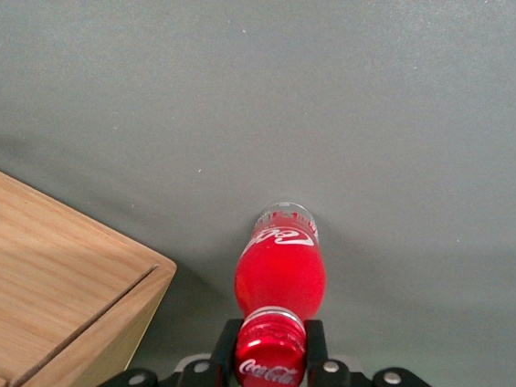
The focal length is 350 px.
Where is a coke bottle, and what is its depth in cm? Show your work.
Pixel: (280, 278)
Opposite edges: (237, 300), (321, 300)
Apparent span = 321 - 237 = 84 px
Physical span ≈ 4.2 cm
Distance = focal length × physical span / apparent span = 350 × 4.2 / 84 = 17.5 cm
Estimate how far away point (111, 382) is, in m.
0.102
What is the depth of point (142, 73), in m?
0.270
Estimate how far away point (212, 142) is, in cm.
28.4
